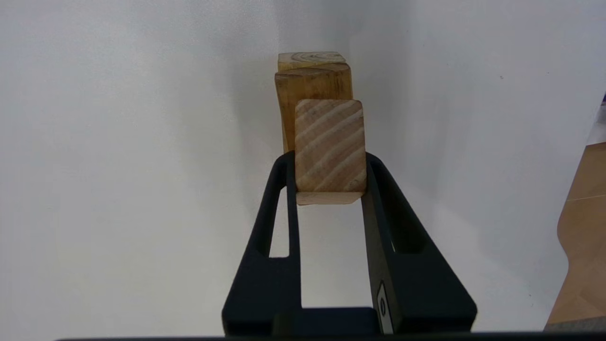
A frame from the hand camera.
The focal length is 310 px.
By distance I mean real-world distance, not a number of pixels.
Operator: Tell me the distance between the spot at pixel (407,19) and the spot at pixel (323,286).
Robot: 19.0 cm
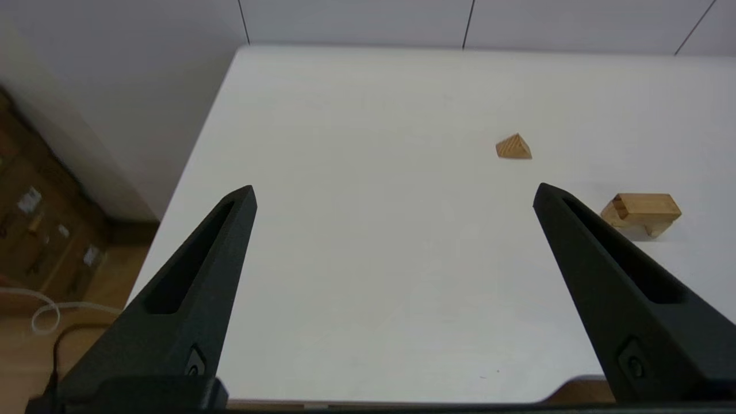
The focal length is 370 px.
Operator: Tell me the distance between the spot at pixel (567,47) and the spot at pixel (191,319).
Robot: 78.3 cm
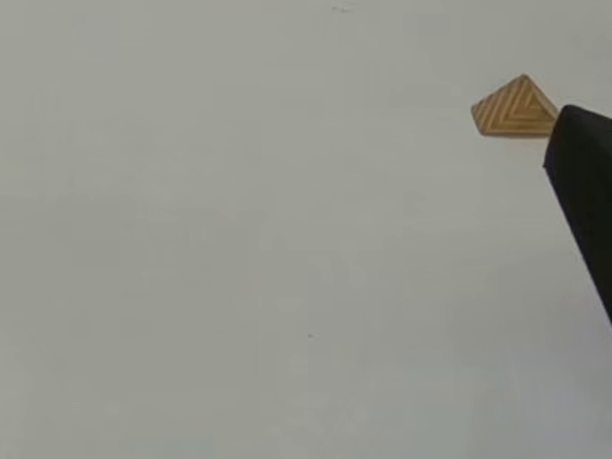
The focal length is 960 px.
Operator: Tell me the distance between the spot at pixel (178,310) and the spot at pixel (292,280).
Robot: 5.5 cm
